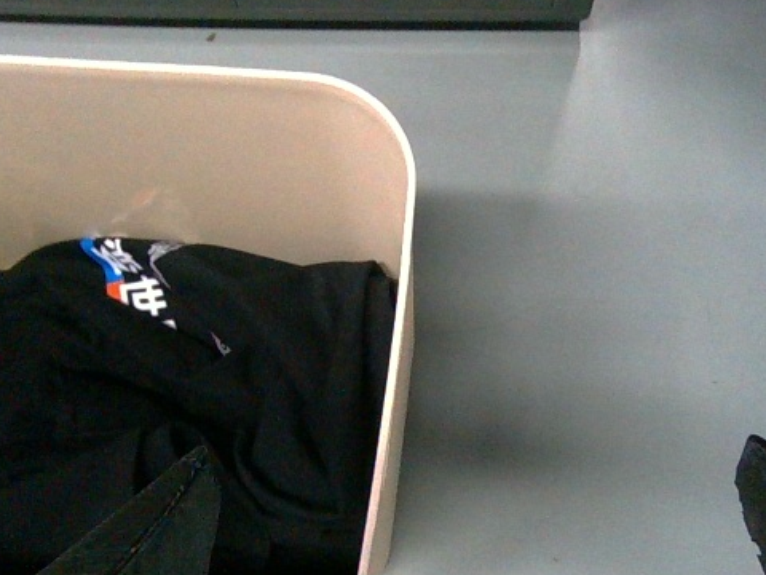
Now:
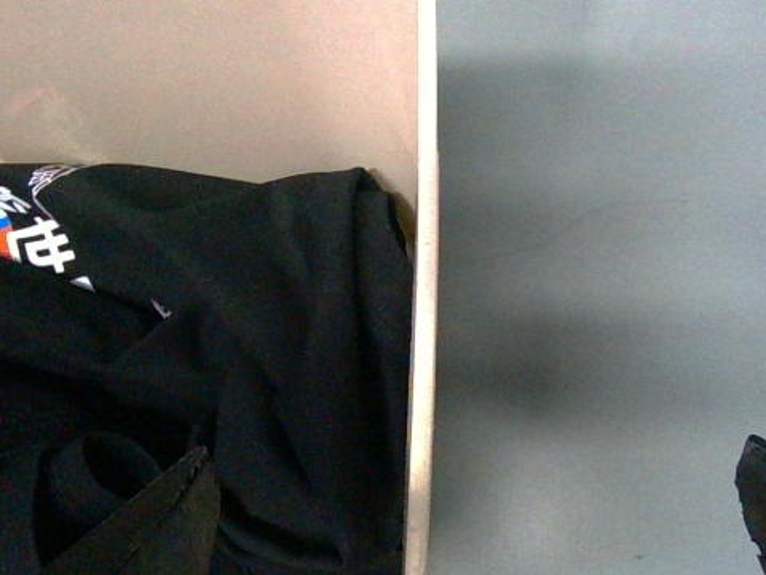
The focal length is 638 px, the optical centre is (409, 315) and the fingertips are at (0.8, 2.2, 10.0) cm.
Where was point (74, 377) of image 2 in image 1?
[154, 389]
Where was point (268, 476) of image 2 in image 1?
[293, 461]
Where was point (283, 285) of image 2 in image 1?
[314, 333]
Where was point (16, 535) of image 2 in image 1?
[122, 486]
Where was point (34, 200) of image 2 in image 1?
[151, 264]
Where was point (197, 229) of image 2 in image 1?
[257, 293]
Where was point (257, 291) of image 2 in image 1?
[295, 336]
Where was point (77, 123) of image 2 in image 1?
[184, 215]
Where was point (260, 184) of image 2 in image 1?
[304, 266]
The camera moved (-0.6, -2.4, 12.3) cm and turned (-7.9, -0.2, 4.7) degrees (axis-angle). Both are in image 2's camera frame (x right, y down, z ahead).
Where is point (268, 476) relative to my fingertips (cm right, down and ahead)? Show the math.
In image 1: (293, 461)
Lens distortion: small
With the camera's turn undone = (293, 461) rotated by (7.9, 0.2, -4.7) degrees = (306, 379)
Parallax in y = 379 - 476 = -97 px
Pixels from centre = 379 - 315 = 64 px
Depth = (focal length × move down - pixels from centre × move ahead) / parallax = (638 × (-2.4) - 64 × 12.3) / (-97) = (-1531.2 - 787.2) / (-97) = -2318.4 / (-97) = 23.9 cm
Right of the camera = (x - centre x) × depth / focal length = (268 - 409) × 23.9 / 638 = -5.3 cm
Down from the camera = (y - centre y) × depth / focal length = (476 - 315) × 23.9 / 638 = 6.0 cm
From the fingertips = (right, down, depth) - fingertips = (-5.3, 6.0, 23.9) - (0.8, 2.2, 10.0) = (-6.1, 3.8, 13.9) cm
Would closing now pinch that exact spot? no
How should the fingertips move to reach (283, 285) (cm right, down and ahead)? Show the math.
In image 1: (314, 333)
Lens distortion: small
With the camera's turn undone = (314, 333) rotated by (7.9, 0.2, -4.7) degrees = (314, 253)
Parallax in y = 253 - 285 = -32 px
Pixels from centre = 253 - 315 = -62 px
Depth = (focal length × move down - pixels from centre × move ahead) / parallax = (638 × (-2.4) - (-62) × 12.3) / (-32) = (-1531.2 - (-762.6)) / (-32) = -768.6 / (-32) = 24.0 cm
Right of the camera = (x - centre x) × depth / focal length = (283 - 409) × 24.0 / 638 = -4.7 cm
Down from the camera = (y - centre y) × depth / focal length = (285 - 315) × 24.0 / 638 = -1.1 cm
From the fingertips = (right, down, depth) - fingertips = (-4.7, -1.1, 24.0) - (0.8, 2.2, 10.0) = (-5.5, -3.3, 14.0) cm
Would closing now pinch that exact spot? no
